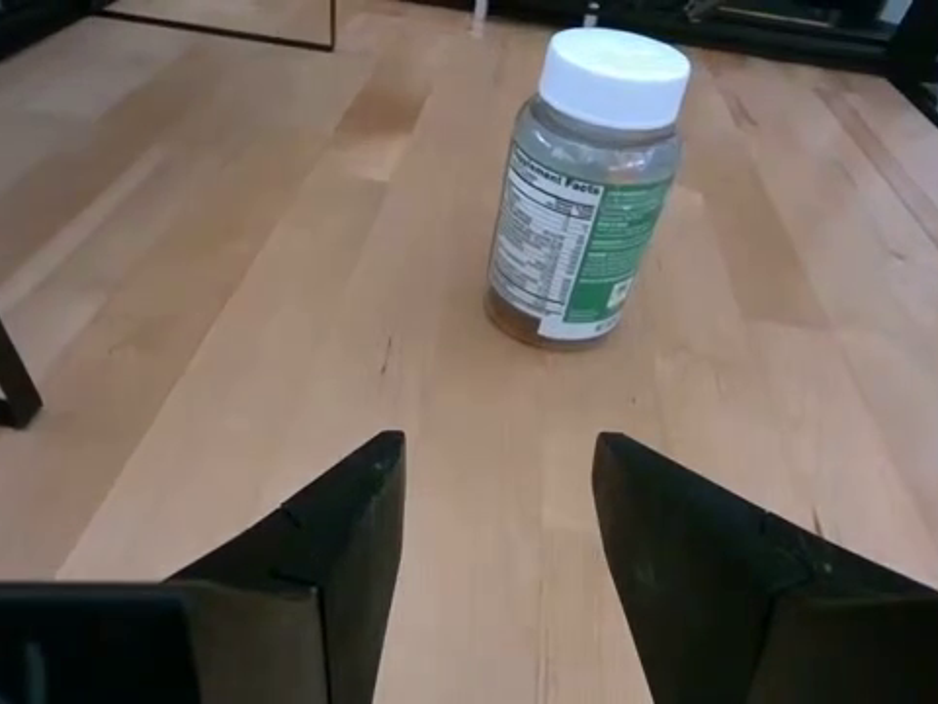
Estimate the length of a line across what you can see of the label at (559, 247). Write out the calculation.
Physical span ≈ 5.7 cm
Edges: (498, 233), (638, 266)
Span in the image = sqrt((638 - 498)^2 + (266 - 233)^2) = 144 px
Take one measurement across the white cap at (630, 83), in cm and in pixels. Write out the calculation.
Physical span ≈ 4.7 cm
Edges: (546, 62), (682, 96)
Span in the image = sqrt((682 - 546)^2 + (96 - 62)^2) = 140 px
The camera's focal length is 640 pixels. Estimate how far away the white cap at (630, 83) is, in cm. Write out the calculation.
Depth = focal length * physical span / span in the image = 640 * 4.7 / 140 = 21.5 cm
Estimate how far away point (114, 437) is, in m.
0.22
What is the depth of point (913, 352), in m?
0.30
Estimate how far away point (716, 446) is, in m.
0.24
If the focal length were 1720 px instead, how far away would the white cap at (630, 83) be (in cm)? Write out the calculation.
Depth = focal length * physical span / span in the image = 1720 * 4.7 / 140 = 57.7 cm
